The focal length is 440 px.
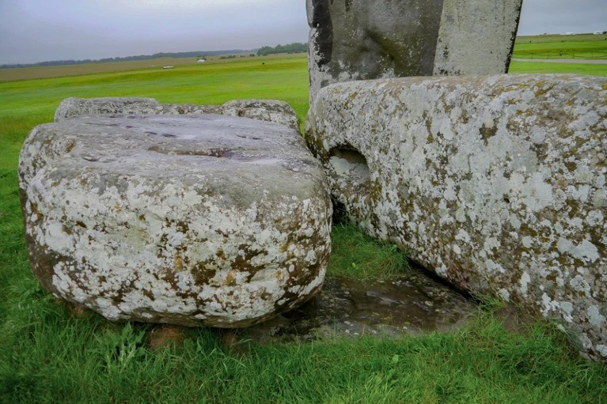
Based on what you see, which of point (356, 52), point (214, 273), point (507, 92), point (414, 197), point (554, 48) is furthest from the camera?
point (554, 48)

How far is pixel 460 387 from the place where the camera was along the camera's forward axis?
103 inches

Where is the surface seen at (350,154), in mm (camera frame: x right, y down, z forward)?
(551, -560, 5215)

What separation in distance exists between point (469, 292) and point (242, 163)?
80.6 inches

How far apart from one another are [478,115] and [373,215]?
168 cm

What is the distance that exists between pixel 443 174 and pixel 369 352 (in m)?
1.54

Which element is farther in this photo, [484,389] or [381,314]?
[381,314]

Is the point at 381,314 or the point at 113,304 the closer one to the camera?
the point at 113,304

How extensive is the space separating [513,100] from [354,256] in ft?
6.92

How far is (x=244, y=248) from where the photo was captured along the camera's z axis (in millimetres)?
2537

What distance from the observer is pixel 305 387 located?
104 inches

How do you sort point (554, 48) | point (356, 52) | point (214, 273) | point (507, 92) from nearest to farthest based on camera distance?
1. point (214, 273)
2. point (507, 92)
3. point (356, 52)
4. point (554, 48)

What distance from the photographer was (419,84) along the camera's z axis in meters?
3.83

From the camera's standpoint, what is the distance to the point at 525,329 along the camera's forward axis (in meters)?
3.00

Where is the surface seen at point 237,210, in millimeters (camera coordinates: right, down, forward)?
(-381, 50, 2535)

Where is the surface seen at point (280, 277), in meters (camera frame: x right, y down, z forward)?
(-0.14, 0.46, 2.71)

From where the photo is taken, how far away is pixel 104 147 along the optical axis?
360 centimetres

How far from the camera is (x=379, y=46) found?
7316 millimetres

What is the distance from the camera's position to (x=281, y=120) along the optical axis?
638 centimetres

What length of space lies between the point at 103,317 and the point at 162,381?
756mm

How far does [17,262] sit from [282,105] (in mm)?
4115

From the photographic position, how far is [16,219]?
6.21 meters
